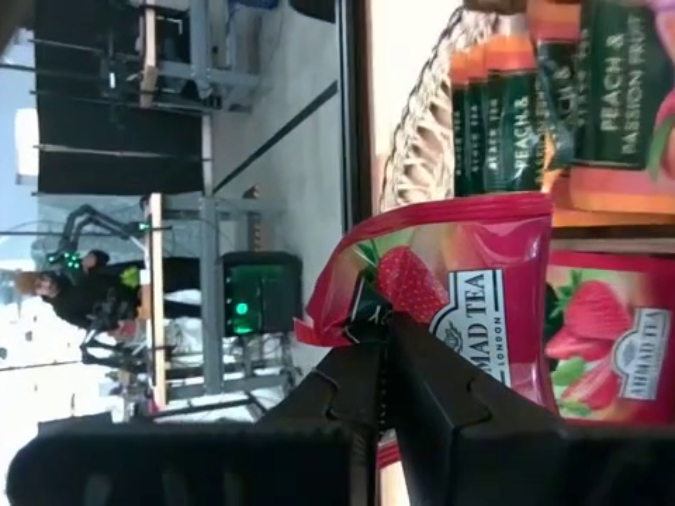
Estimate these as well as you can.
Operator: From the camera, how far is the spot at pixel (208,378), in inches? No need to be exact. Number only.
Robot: 104
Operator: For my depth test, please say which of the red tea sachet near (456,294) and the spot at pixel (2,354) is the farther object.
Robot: spot at pixel (2,354)
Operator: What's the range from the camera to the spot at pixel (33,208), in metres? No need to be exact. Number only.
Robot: 3.21
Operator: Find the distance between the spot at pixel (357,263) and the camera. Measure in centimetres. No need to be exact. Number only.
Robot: 11
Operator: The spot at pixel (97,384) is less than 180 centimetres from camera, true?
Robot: no
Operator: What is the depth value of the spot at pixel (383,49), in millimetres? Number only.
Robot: 364
